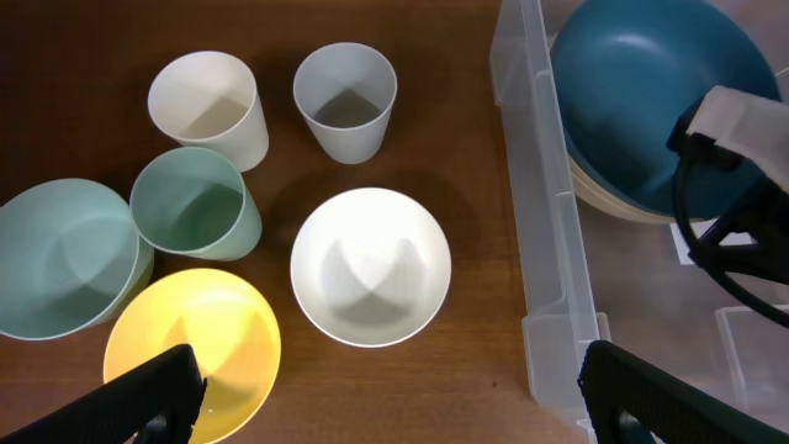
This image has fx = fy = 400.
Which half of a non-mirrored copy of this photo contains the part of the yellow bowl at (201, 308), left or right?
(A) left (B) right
A
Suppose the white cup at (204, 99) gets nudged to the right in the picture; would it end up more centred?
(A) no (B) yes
B
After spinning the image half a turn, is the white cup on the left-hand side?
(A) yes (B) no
B
